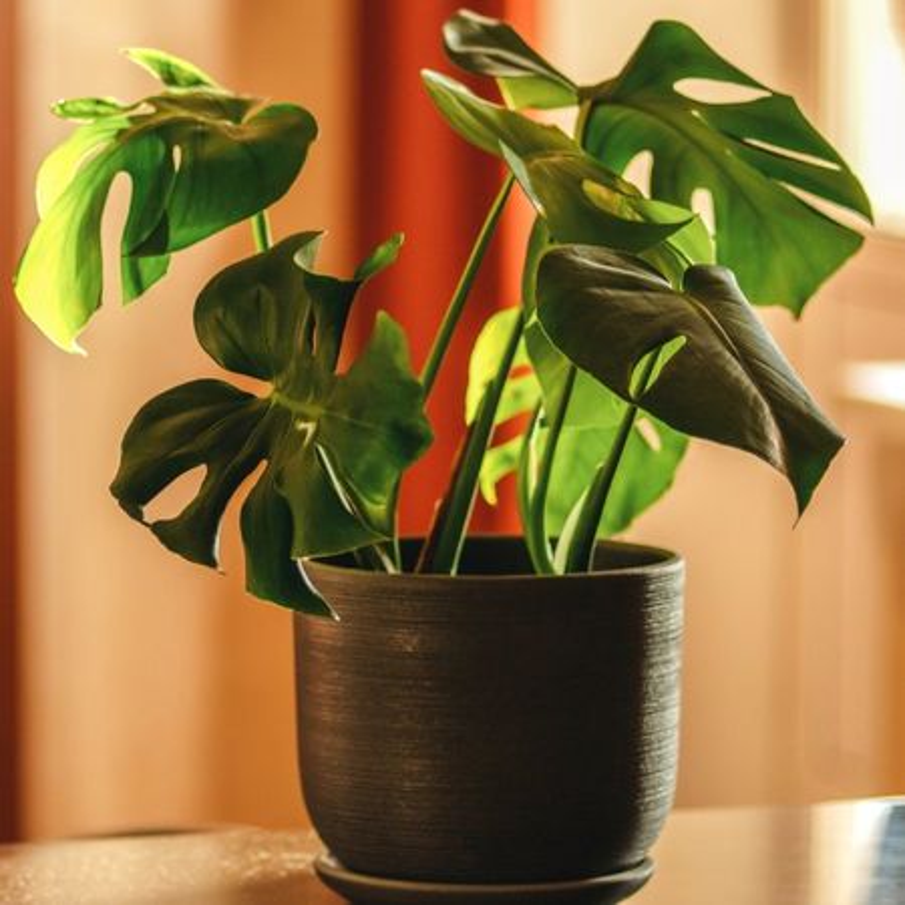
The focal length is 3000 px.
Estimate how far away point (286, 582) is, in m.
1.241
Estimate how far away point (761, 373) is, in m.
1.131
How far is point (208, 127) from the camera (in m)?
1.352
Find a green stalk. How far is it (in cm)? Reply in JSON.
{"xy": [552, 435], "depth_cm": 136.7}
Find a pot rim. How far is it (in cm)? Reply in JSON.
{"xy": [419, 578], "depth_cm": 127.9}
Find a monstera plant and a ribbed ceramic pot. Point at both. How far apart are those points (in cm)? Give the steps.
Monstera plant: pixel (541, 360), depth ≈ 134.6 cm
Ribbed ceramic pot: pixel (493, 714), depth ≈ 127.8 cm
Difference across the image ≈ 15.5 cm
Depth difference = 134.6 - 127.8 = 6.8 cm
Straight-line distance = √(difference across the image² + depth difference²) = √(15.5² + 6.8²) = 16.9 cm
